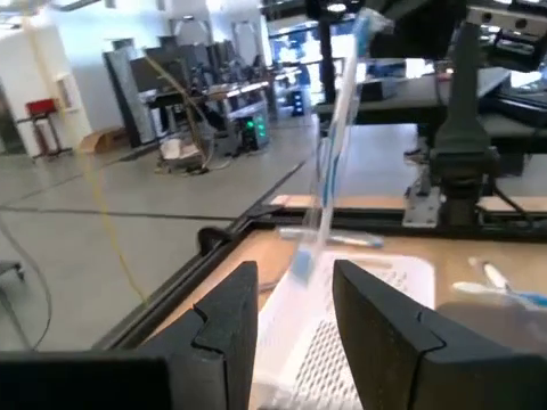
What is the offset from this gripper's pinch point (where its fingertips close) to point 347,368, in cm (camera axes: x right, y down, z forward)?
(6.7, 14.3, 25.8)

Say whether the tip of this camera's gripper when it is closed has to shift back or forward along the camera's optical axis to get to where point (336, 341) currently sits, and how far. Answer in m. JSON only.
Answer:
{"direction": "forward", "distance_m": 0.296}

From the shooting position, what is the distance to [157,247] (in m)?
2.640

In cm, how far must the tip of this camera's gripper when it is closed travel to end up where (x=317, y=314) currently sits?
35.2

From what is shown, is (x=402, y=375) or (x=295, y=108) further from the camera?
(x=295, y=108)

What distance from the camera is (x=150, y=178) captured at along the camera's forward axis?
441.8 centimetres

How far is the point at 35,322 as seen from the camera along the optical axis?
6.469 ft

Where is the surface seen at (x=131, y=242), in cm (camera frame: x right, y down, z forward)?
(-109.6, 28.6, 279.6)

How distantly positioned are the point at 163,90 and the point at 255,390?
171.58 inches

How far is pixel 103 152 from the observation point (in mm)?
6121

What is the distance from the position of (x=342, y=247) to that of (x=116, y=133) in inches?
242.84

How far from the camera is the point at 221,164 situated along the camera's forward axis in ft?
14.821

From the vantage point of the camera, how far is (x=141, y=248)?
104.71 inches

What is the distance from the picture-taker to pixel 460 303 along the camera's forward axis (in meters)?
0.434

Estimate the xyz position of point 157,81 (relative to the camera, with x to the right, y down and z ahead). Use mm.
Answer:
(-1320, -1405, 4149)

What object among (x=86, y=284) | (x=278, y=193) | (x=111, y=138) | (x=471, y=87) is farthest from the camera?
(x=111, y=138)

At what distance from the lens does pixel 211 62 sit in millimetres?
5047

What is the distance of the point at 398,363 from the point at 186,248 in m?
2.583

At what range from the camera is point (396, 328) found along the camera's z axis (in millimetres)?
68

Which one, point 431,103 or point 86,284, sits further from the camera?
point 86,284

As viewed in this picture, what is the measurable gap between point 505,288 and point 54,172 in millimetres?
6229

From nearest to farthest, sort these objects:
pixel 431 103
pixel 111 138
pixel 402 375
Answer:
1. pixel 402 375
2. pixel 431 103
3. pixel 111 138

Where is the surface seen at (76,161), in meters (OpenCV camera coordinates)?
(-3.298, -0.735, 6.037)

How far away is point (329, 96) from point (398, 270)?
0.855m

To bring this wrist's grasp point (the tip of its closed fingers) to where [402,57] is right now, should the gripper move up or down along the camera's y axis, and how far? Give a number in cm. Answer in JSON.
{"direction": "up", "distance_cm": 11.9}

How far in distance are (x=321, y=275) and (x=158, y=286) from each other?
1.911m

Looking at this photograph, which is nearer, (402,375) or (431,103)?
(402,375)
